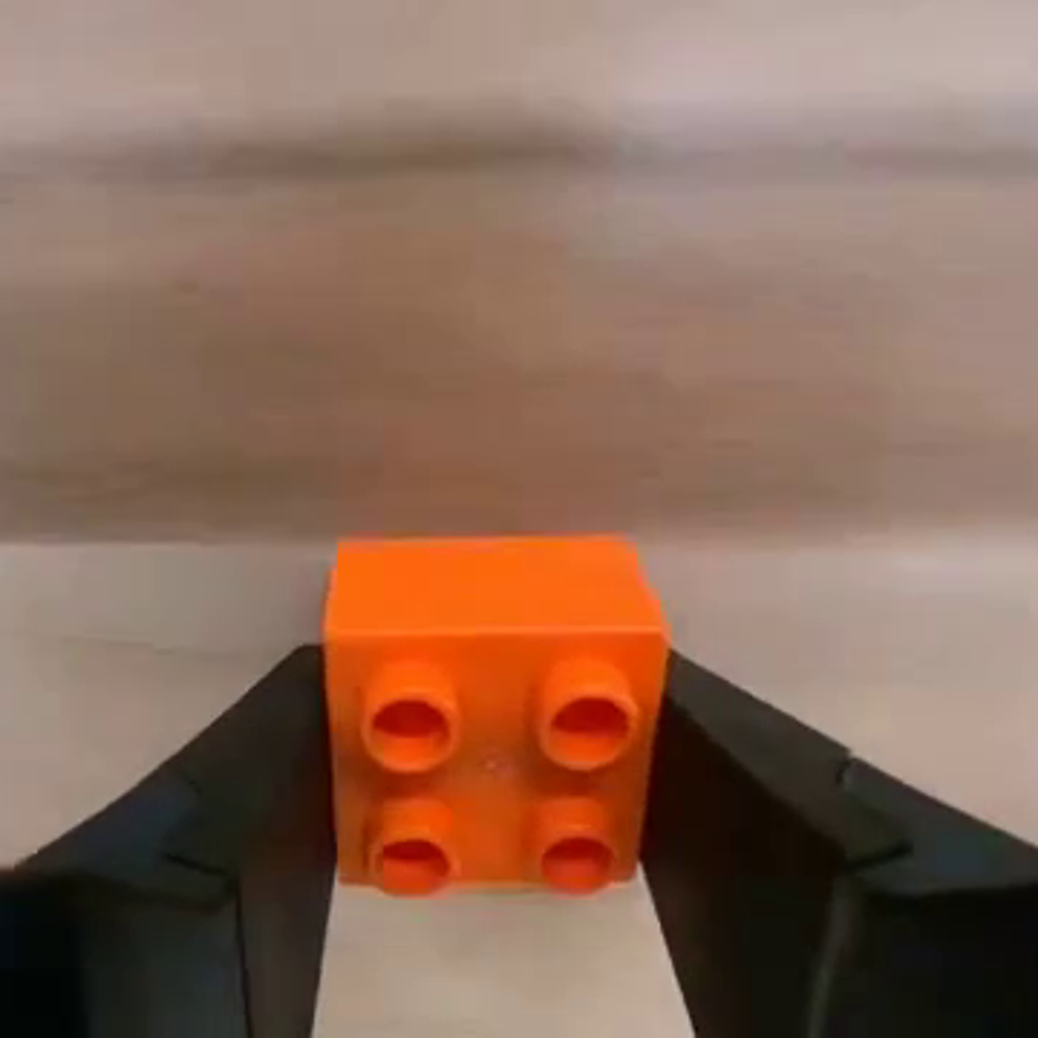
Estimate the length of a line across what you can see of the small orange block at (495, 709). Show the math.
Actual size ~ 3.6 cm
Opposite edges: (495, 540), (495, 883)
Size in pixels = 883 - 540 = 343 px
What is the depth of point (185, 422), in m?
0.10
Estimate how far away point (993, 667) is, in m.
0.12
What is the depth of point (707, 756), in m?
0.08
